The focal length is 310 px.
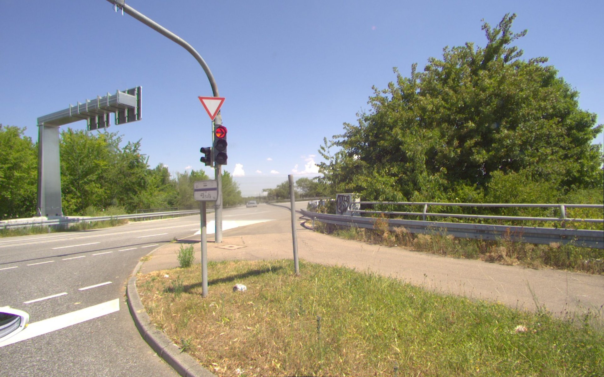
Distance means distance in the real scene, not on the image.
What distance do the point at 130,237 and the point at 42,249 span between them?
9.85 feet

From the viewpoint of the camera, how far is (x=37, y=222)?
2050 centimetres

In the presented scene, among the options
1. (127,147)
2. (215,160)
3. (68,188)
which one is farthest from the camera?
(127,147)

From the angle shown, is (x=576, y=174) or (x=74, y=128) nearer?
(x=576, y=174)

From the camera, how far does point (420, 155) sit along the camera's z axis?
8422 millimetres

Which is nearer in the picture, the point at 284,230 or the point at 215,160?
the point at 215,160

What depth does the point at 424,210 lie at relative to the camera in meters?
7.87

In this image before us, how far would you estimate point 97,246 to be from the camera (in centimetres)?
1017

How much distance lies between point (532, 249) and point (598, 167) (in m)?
7.12

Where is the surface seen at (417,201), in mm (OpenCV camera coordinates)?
(2989, 183, 8007)

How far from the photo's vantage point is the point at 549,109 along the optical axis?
979 centimetres

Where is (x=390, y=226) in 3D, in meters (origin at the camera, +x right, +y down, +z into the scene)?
(2.34, 0.84, 8.24)

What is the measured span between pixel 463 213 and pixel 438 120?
3255 millimetres

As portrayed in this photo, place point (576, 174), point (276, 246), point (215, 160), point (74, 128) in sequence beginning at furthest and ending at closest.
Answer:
point (74, 128) > point (576, 174) > point (215, 160) > point (276, 246)

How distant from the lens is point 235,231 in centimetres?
1306

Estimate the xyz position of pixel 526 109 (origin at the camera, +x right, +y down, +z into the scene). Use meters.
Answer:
(6.28, -2.30, 8.66)

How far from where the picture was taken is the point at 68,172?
90.2ft

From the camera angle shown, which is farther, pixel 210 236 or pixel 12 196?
pixel 12 196

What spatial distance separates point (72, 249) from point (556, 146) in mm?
15930

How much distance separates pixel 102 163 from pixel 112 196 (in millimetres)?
3739

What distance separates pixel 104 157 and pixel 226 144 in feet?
103

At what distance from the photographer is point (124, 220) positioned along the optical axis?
26.0 metres

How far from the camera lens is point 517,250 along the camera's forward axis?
19.9 feet
